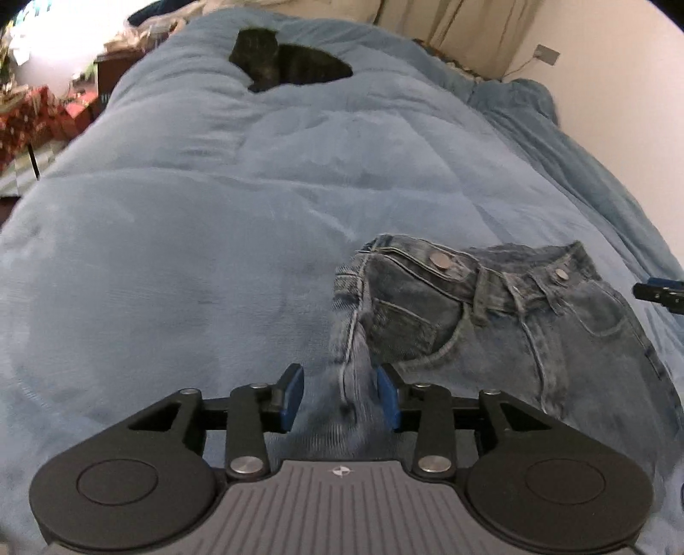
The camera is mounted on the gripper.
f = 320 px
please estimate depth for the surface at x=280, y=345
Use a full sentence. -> The estimated depth of the surface at x=280, y=345 from the camera is 23.0 cm.
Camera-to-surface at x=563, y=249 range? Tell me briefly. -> The camera depth at the surface at x=563, y=249 is 34.5 cm.
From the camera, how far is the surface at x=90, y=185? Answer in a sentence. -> The distance between the camera and the surface at x=90, y=185 comes out to 27.4 cm.
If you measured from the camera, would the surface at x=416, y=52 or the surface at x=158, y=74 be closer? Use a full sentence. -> Of the surface at x=416, y=52 and the surface at x=158, y=74, the one in front from the camera's view is the surface at x=158, y=74.
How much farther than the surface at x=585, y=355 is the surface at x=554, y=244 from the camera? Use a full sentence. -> From the viewpoint, the surface at x=554, y=244 is farther than the surface at x=585, y=355 by approximately 11.7 cm.
